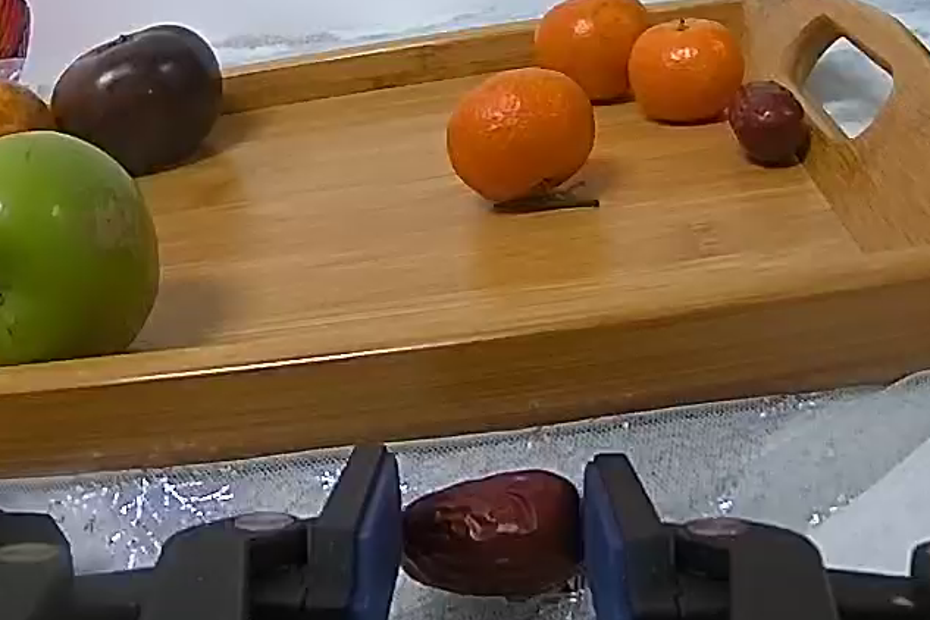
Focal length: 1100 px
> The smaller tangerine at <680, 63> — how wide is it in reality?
Just about 3.6 cm.
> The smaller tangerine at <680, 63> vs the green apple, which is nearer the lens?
The nearer one is the green apple.
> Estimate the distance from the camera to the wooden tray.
That's 20.1 cm.
